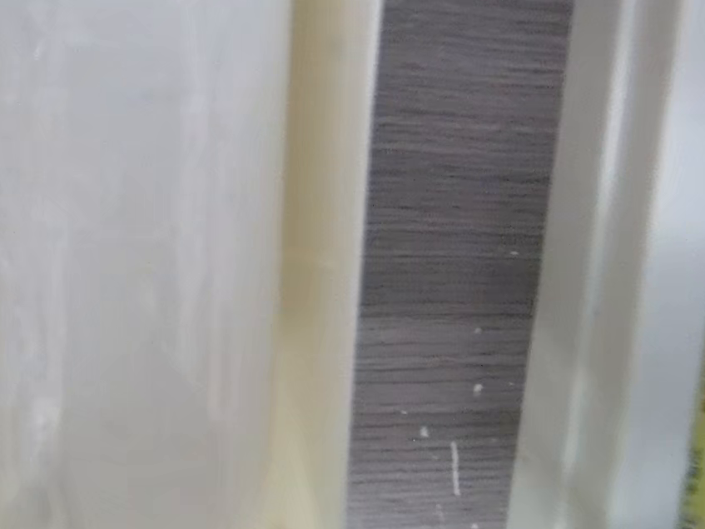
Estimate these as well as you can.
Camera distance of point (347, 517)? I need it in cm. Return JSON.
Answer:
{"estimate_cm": 17.8}
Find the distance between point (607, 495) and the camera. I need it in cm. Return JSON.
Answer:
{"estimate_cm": 17.0}
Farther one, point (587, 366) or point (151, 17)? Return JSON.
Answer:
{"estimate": "point (587, 366)"}
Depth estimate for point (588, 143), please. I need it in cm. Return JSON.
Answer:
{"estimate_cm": 18.6}
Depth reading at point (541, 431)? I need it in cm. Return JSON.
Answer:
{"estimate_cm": 19.2}
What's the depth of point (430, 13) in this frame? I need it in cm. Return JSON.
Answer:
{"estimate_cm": 17.6}
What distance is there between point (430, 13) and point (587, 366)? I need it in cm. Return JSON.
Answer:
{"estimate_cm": 10.3}
